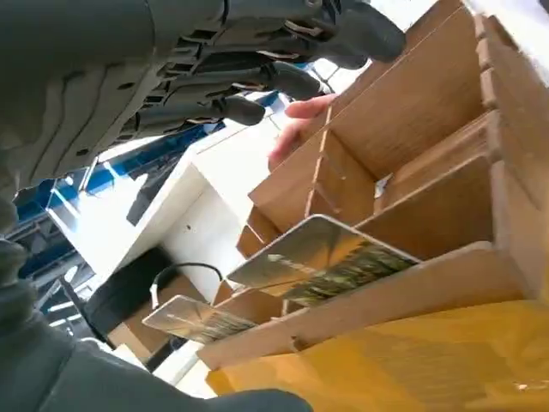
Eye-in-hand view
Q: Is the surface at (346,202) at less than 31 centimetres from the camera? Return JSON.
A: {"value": true}
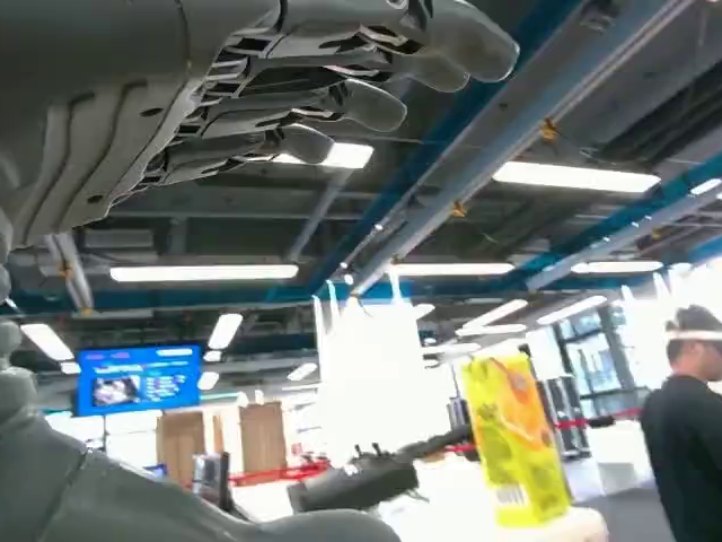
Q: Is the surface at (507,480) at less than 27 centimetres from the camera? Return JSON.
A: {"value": false}
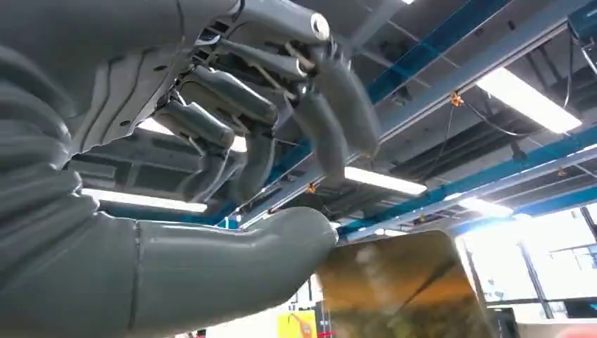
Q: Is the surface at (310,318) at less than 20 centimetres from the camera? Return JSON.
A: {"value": false}
